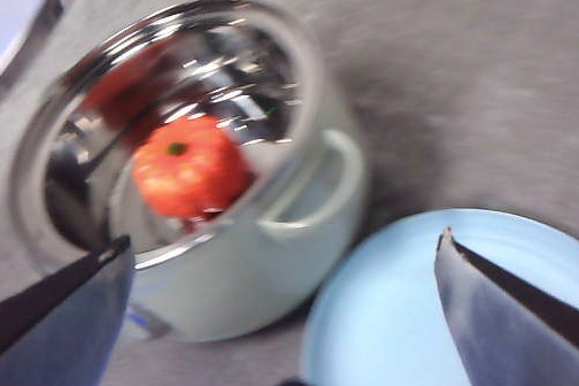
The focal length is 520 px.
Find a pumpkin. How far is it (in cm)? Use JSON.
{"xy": [188, 166], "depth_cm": 35.8}
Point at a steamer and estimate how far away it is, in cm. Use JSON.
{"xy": [241, 267], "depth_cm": 30.4}
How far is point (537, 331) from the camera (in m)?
0.09
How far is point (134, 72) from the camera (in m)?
0.42
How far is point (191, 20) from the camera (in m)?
0.40
